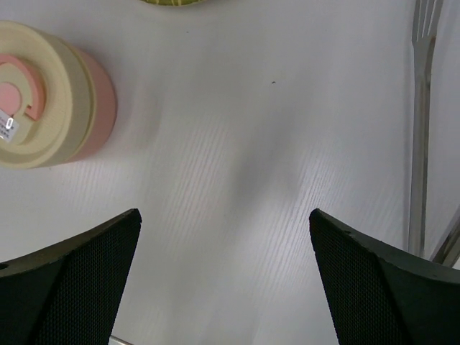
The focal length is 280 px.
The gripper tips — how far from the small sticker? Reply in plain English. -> The small sticker sits 19.9 centimetres from the gripper's fingertips.
